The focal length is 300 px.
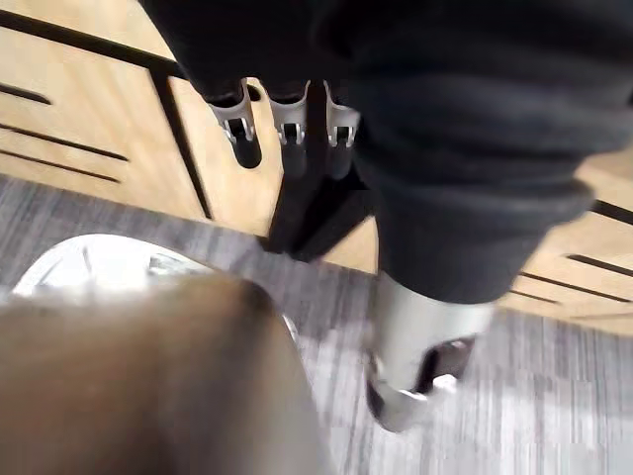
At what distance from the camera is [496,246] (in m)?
0.068

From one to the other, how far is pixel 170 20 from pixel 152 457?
0.133m

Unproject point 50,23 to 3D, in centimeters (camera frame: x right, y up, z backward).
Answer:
(-18.1, 14.7, -19.3)

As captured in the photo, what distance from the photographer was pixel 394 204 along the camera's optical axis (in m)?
0.071

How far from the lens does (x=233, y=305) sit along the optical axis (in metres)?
0.181

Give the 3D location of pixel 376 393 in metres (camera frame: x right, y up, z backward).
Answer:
(0.018, -0.050, -0.102)

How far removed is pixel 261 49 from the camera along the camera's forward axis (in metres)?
0.069

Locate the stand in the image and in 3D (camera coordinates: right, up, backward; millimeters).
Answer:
(88, 109), at (-214, 124, -271)

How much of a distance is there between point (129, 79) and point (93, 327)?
0.188 meters

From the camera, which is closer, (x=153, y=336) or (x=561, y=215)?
(x=561, y=215)

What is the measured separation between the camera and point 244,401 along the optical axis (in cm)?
13.4

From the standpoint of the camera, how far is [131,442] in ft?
0.355

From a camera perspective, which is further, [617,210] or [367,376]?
[617,210]

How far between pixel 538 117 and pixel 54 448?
0.545 feet

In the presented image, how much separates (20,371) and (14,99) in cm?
28.9

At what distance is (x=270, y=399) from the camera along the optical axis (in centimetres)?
14.0

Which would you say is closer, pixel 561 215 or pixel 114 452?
pixel 561 215

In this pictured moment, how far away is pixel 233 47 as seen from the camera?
70mm
